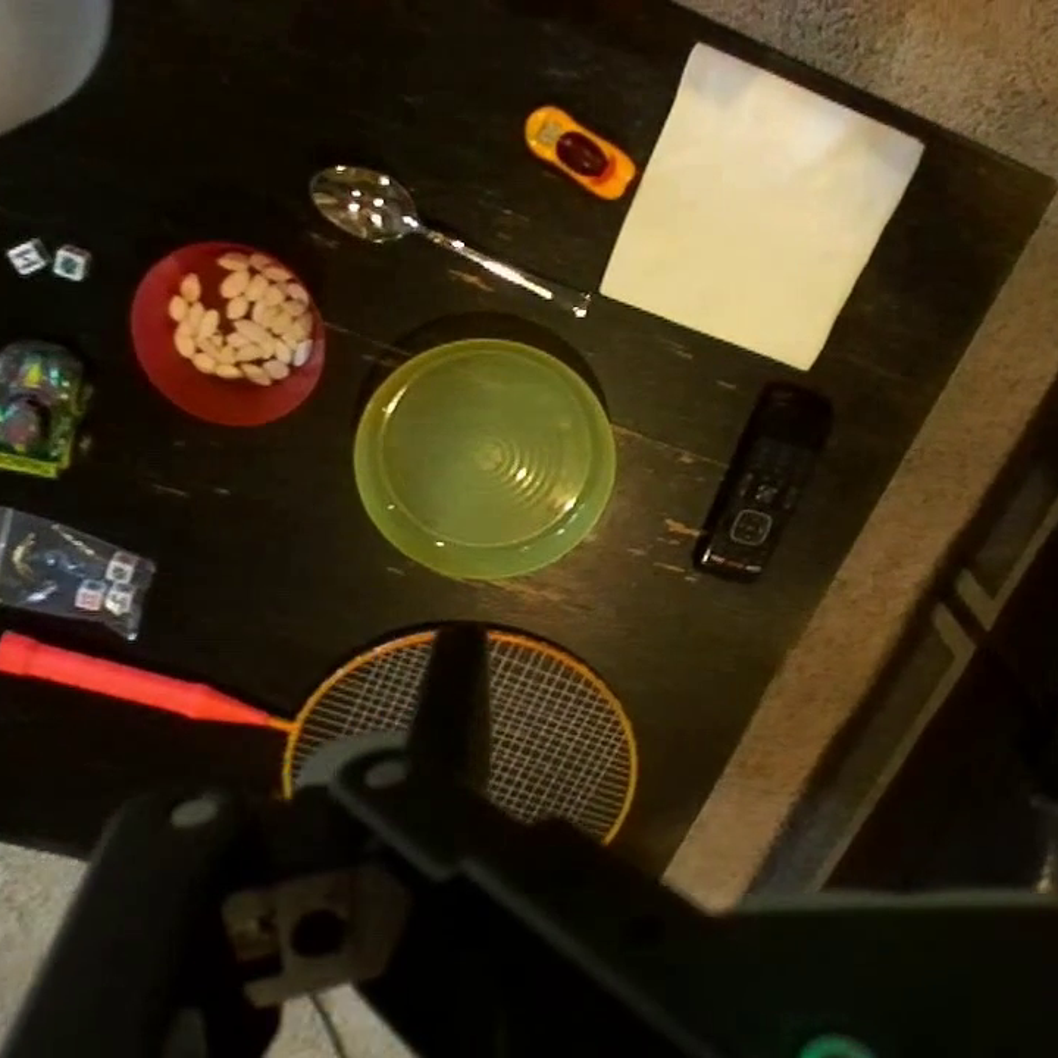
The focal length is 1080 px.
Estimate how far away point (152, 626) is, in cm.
83.3
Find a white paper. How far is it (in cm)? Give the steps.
Position in the image: (778, 174)
Opposite edges: (713, 336), (810, 93)
Apparent size = sqrt((810 - 713)^2 + (336 - 93)^2) = 262 px
Actual size ≈ 16.6 cm
Distance from the camera = focal length * actual size / apparent size = 1080 * 16.6 / 262 = 68.4 cm
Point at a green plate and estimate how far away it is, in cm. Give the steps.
Position in the image: (484, 435)
Opposite edges: (354, 459), (614, 459)
Apparent size = 614 - 354 = 260 px
Actual size ≈ 18.8 cm
Distance from the camera = focal length * actual size / apparent size = 1080 * 18.8 / 260 = 78.1 cm
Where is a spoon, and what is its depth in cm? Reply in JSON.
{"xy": [366, 203], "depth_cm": 69.9}
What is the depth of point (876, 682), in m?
1.35
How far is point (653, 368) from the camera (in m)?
0.76
